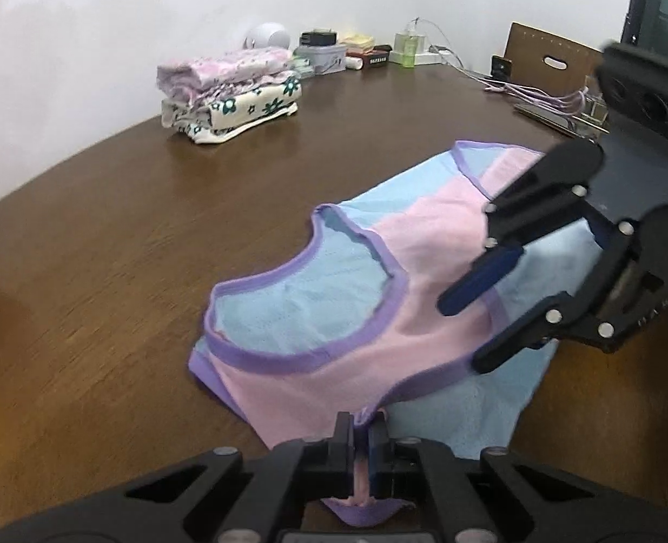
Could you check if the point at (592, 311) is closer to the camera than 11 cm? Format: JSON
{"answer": false}

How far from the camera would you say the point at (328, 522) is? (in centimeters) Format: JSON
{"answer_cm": 16.3}

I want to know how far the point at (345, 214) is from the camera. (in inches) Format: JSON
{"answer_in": 13.5}

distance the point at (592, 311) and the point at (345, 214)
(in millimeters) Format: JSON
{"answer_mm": 222}

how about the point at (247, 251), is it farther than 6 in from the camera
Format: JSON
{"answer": true}

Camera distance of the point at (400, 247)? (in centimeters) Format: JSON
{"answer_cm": 31.8}

